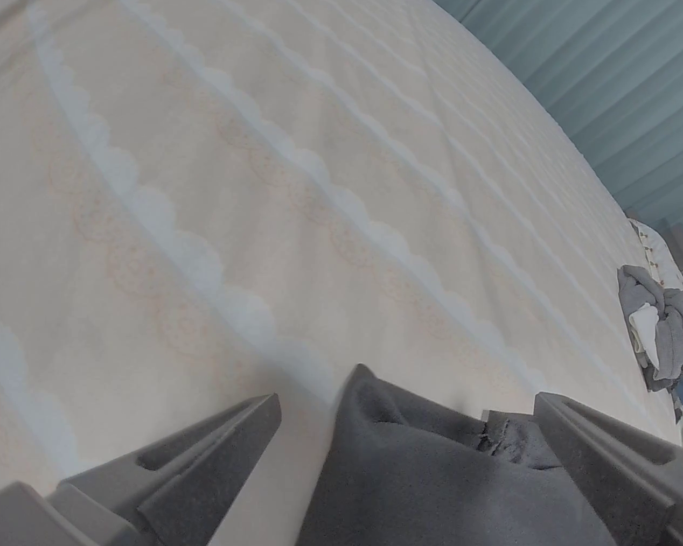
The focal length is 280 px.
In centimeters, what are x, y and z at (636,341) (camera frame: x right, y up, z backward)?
(43.8, -11.3, -26.6)

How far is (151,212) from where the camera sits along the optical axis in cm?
10.4

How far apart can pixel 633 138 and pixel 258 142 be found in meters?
1.632

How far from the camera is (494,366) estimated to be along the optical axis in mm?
142

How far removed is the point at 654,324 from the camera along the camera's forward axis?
249mm

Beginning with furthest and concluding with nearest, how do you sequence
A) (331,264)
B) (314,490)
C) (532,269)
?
(532,269)
(331,264)
(314,490)

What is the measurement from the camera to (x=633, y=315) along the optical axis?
26.9cm

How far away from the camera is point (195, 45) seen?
14.8cm

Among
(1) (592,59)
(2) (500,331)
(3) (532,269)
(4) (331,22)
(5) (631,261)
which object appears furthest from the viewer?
(1) (592,59)

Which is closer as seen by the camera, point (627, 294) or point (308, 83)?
point (308, 83)

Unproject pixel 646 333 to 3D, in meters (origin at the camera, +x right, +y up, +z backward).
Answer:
(0.439, -0.096, -0.250)

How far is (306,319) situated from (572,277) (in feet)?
0.976

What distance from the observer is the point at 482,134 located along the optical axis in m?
0.278

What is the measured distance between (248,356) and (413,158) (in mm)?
168

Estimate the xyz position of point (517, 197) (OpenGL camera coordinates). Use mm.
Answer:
(183, 81, -249)

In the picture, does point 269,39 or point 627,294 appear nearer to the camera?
point 269,39

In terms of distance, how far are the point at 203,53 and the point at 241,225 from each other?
134mm

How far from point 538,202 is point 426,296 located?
10.05 inches

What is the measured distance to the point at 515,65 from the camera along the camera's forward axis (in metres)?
0.933

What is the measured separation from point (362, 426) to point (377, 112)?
208 millimetres

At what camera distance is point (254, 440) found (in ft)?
0.263

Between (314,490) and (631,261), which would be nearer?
(314,490)

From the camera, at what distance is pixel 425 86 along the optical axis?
10.22 inches
